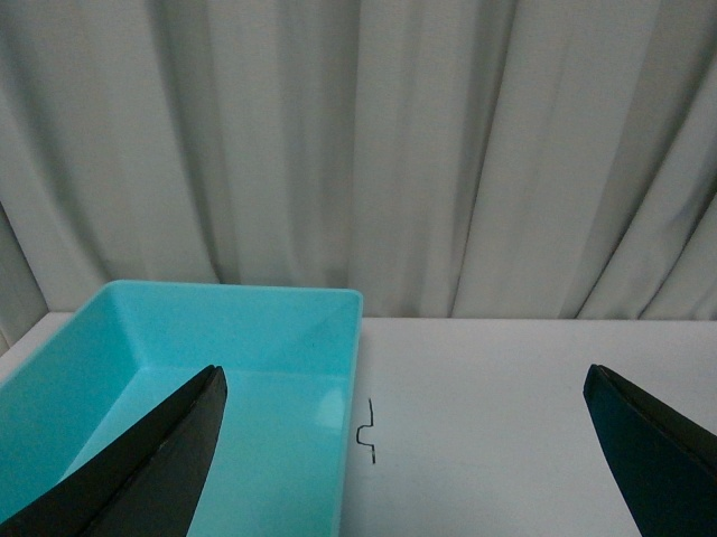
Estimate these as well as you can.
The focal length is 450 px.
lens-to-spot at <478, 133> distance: 432 mm
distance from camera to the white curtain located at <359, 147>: 422 mm
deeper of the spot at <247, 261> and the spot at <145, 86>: The spot at <247, 261>
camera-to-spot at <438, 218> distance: 472 mm
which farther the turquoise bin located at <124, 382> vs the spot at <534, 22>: The turquoise bin located at <124, 382>
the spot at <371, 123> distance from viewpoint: 409 mm
